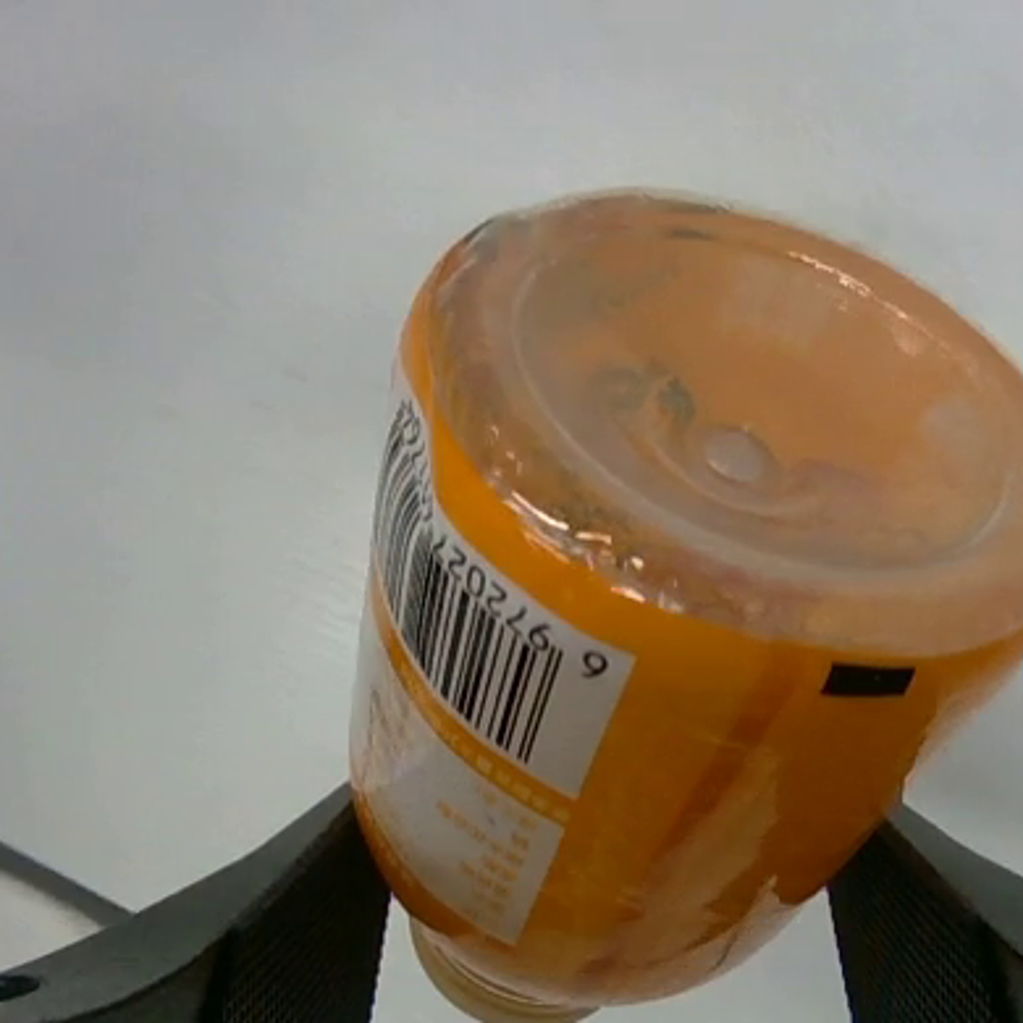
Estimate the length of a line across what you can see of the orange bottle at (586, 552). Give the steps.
Actual span ~ 5.9 cm
Endpoints: (397, 386), (882, 812)
Span in the image = sqrt((882 - 397)**2 + (812 - 386)**2) = 646 px
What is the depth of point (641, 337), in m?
0.09
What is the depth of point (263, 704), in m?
0.32
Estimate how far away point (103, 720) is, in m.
0.34
